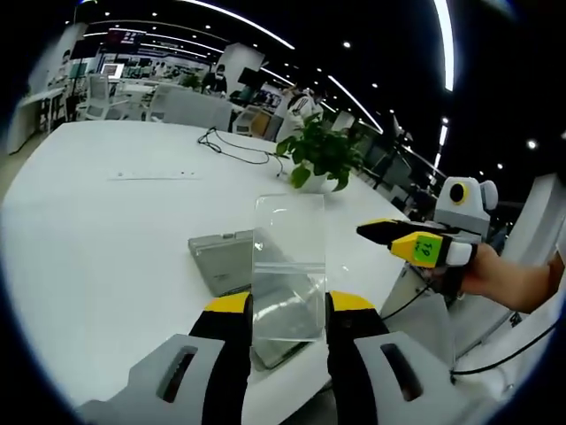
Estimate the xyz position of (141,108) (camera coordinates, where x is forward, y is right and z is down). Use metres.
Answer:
(1.496, -1.780, -1.263)

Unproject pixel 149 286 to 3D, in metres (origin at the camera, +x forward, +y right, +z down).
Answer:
(0.202, -0.201, 0.110)

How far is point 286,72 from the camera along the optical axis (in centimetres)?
443.4

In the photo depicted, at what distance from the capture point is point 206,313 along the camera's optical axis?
0.256 feet

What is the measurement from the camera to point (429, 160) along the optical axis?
12.830ft

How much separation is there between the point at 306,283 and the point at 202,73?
6236 millimetres

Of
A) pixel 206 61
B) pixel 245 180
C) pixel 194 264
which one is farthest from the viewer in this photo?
pixel 206 61

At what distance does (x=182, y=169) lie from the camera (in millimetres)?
495

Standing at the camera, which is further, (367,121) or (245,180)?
(367,121)

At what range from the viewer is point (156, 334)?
0.15 m

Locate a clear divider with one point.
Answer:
(288,257)

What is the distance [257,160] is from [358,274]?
0.66 m

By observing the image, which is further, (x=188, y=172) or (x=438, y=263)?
(x=188, y=172)

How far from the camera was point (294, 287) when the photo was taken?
11.4 cm

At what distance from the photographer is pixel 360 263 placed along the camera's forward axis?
510 millimetres

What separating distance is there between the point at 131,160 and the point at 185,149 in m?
0.25

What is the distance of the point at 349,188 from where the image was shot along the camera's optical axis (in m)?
1.24

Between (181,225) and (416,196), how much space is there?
4.85m
